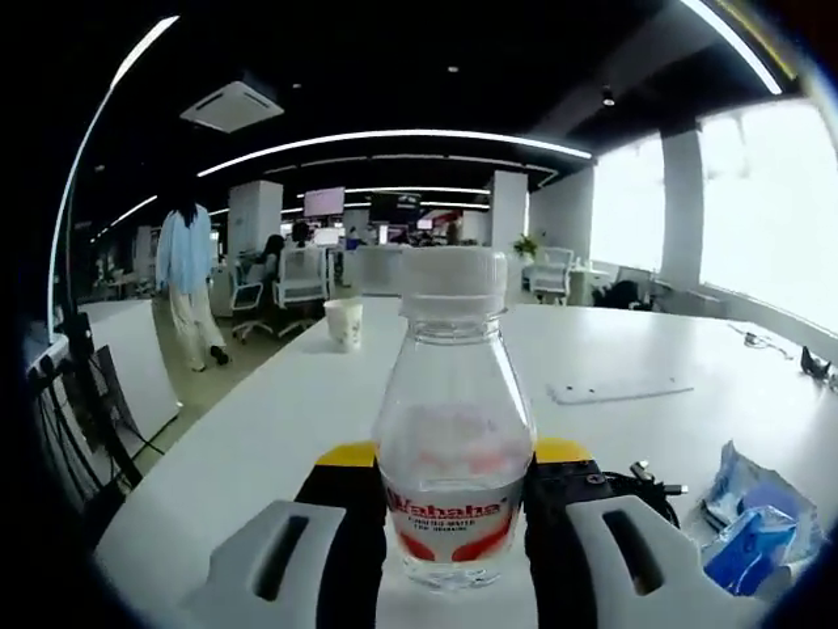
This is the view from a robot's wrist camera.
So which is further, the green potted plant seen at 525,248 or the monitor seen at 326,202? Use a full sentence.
Of the green potted plant seen at 525,248 and the monitor seen at 326,202, the one farther from the camera is the green potted plant.
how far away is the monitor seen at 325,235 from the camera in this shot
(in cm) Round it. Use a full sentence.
Seen from the camera, the monitor seen at 325,235 lies at a depth of 292 cm.
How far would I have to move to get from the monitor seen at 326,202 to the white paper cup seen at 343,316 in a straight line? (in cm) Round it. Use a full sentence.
The estimated distance from the white paper cup seen at 343,316 to the monitor seen at 326,202 is 301 cm.
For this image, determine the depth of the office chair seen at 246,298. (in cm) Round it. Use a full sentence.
The picture puts the office chair seen at 246,298 at a depth of 220 cm.
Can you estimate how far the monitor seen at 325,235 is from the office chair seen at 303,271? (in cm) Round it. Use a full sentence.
A string stretched from the office chair seen at 303,271 to the monitor seen at 325,235 would measure 80 cm.
